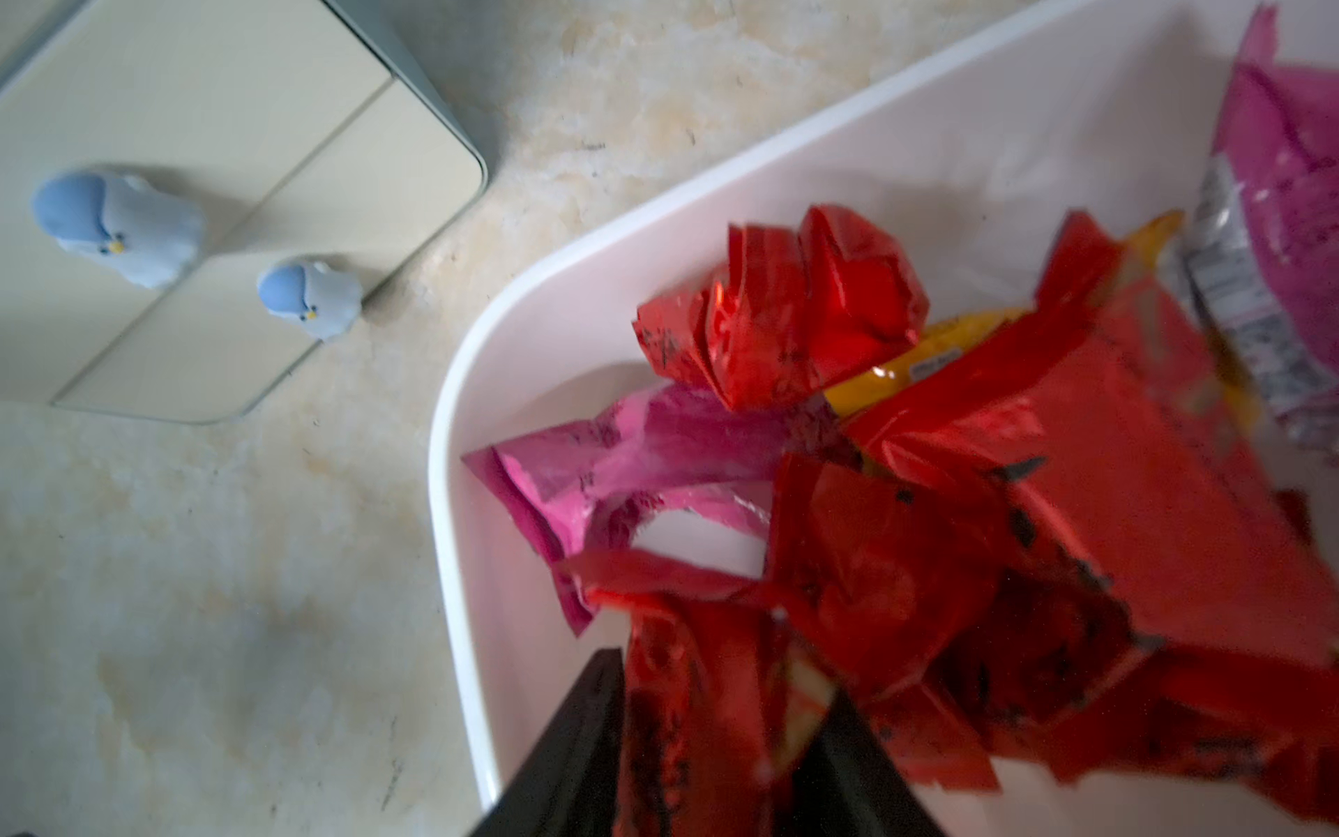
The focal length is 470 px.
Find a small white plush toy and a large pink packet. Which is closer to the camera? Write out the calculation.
Small white plush toy: pixel (309, 294), depth ≈ 17.8 cm
Large pink packet: pixel (583, 480), depth ≈ 11.5 cm
Depths: 11.5 < 17.8
Answer: large pink packet
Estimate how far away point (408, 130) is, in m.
0.172
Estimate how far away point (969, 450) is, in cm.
7.9
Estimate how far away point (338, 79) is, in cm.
14.8
